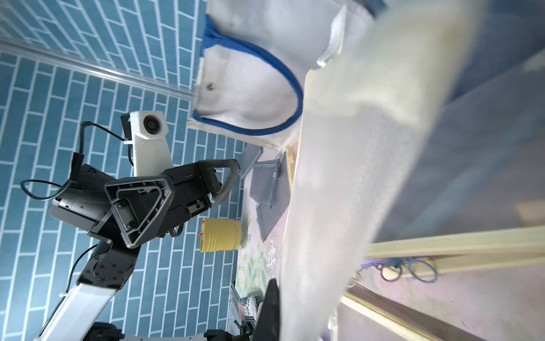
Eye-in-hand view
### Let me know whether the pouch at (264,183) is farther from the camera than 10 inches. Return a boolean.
true

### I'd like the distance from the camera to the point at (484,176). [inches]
6.5 inches

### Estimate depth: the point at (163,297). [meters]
0.738 meters

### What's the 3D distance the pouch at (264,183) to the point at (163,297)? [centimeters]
59.4 centimeters

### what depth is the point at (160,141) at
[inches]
9.8 inches

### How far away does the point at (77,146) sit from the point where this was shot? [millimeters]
647 millimeters

